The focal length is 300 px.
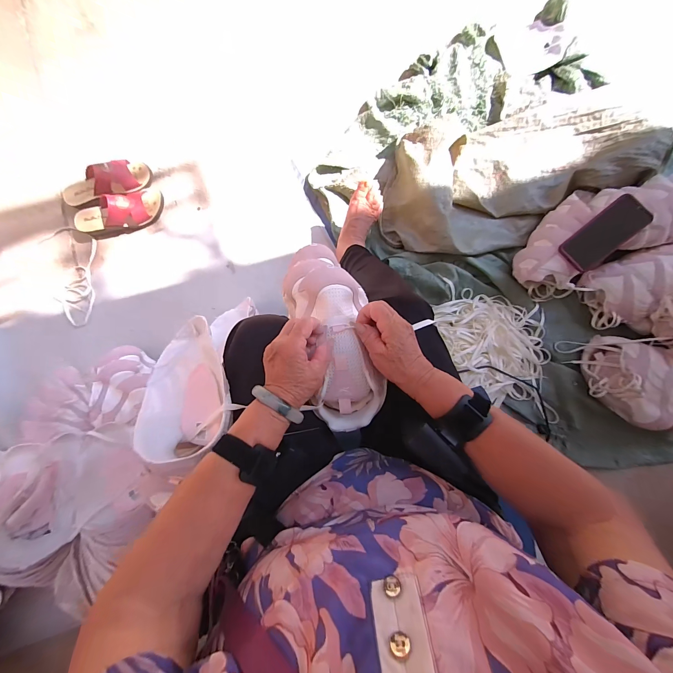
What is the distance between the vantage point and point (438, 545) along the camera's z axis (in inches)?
9.05

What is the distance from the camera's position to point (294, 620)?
19.7 centimetres

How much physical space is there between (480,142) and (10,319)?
51.66 inches

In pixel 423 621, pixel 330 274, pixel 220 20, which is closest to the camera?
pixel 423 621

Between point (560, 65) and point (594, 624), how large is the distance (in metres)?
1.18

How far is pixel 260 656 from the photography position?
0.614 feet

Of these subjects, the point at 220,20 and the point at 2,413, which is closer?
the point at 2,413

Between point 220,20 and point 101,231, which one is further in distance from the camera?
point 220,20

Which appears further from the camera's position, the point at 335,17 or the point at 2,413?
the point at 335,17

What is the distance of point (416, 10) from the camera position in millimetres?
840

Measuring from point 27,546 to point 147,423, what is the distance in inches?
14.74

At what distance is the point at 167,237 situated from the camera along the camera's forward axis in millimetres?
803

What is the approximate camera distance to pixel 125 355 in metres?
0.71

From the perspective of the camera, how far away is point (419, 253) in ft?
2.53

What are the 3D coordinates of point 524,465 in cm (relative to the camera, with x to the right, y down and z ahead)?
(17.8, 12.2, 28.2)

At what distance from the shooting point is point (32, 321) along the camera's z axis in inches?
30.32

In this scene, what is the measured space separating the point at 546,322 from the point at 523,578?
28.99 inches

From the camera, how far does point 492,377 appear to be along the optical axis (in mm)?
730

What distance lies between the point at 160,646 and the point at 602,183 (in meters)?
1.09

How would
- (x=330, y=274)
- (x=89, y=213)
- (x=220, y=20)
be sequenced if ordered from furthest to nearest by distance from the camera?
1. (x=220, y=20)
2. (x=89, y=213)
3. (x=330, y=274)

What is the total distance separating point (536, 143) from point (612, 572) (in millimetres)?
922

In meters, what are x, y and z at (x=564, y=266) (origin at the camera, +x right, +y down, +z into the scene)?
(0.518, -0.159, 0.677)

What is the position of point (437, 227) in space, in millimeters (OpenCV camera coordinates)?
(238, -256, 703)
